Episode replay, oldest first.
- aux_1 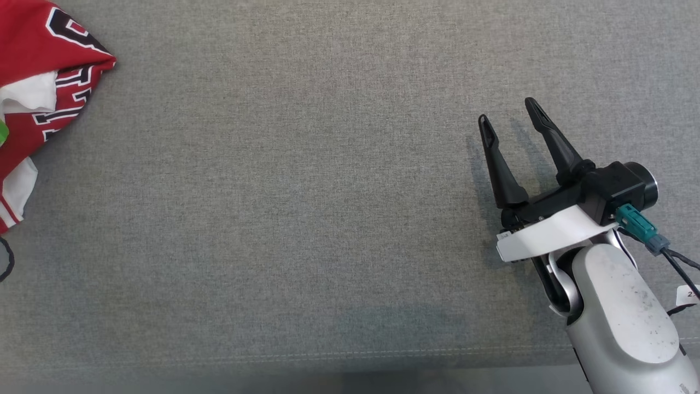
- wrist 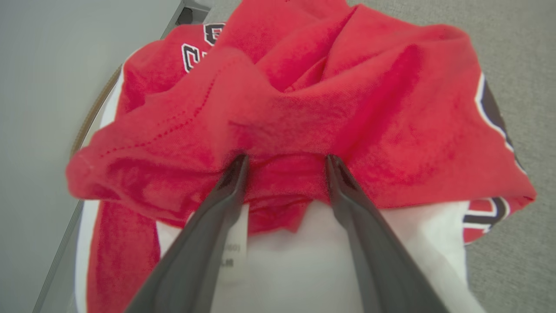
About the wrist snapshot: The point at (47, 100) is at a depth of 0.33 metres.
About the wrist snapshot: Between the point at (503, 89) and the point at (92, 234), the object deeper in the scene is the point at (503, 89).
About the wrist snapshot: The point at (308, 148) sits 0.10 metres from the camera.
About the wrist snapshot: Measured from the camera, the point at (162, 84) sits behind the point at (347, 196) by 0.03 metres.
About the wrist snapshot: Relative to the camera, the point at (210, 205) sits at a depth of 0.07 metres.
